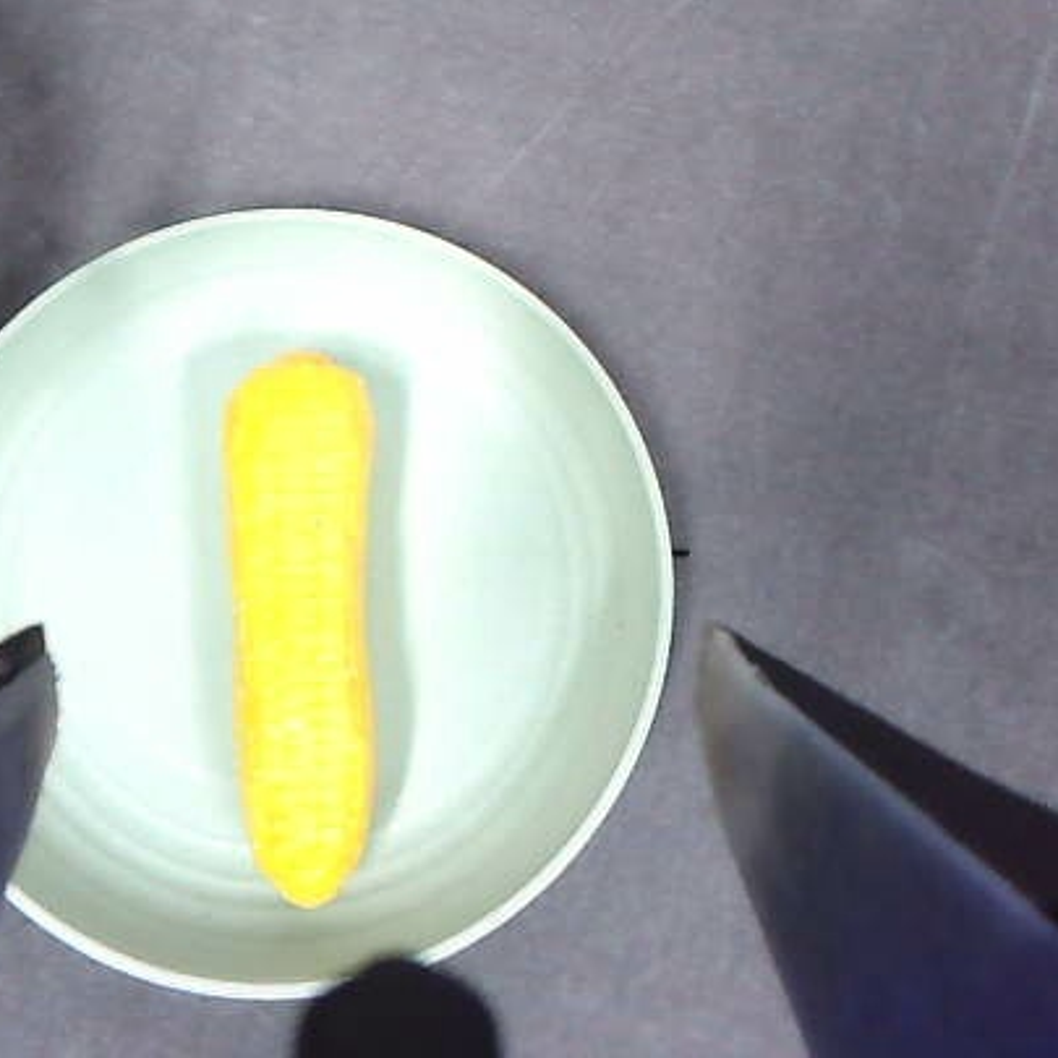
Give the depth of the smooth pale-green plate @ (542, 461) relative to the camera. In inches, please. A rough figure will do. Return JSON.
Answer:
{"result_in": 13}
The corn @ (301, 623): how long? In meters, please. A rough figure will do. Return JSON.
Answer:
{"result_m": 0.14}
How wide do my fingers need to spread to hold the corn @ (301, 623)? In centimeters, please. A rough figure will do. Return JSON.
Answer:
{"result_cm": 3}
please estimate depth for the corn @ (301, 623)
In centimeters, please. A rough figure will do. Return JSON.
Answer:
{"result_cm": 29}
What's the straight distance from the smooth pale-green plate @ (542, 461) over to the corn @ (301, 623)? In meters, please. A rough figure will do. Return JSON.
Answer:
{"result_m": 0.09}
